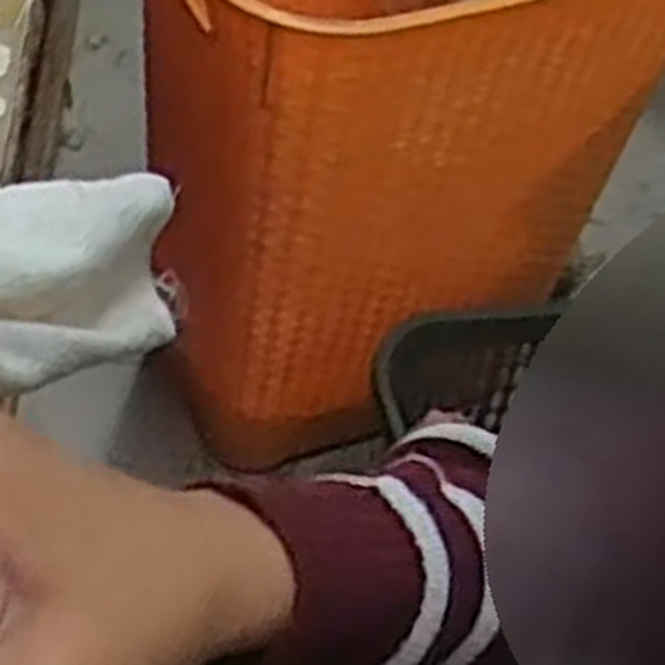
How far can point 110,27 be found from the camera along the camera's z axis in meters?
1.792

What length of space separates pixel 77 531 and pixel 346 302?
0.860m

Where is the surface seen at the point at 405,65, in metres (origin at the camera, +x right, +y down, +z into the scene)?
(0.049, -0.183, 0.871)

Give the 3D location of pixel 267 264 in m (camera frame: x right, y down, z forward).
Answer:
(-0.055, -0.056, 1.035)

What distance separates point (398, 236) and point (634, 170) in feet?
1.934

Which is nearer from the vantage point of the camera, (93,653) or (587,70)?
(93,653)

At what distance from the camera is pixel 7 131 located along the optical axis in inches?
19.95

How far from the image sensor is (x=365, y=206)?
100.5 cm

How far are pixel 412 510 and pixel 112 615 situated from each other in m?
0.112

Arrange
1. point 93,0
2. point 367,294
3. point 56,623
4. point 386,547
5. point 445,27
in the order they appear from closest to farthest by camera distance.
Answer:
1. point 56,623
2. point 386,547
3. point 445,27
4. point 367,294
5. point 93,0

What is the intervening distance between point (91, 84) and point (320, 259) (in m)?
0.845

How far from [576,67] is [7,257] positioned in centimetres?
68.9

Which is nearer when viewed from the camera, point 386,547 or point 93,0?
point 386,547

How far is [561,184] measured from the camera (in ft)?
3.645

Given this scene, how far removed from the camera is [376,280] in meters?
1.091

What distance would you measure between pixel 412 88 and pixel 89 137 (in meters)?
0.806

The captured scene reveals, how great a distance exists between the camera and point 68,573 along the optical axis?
0.248 metres

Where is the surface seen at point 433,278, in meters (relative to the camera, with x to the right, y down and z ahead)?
(0.088, -0.047, 1.121)

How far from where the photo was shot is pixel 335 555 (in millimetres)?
331

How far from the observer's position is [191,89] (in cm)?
101.1

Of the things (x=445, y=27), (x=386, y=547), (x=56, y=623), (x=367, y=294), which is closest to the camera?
(x=56, y=623)

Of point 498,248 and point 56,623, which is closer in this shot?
point 56,623

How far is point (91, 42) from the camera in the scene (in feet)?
5.584
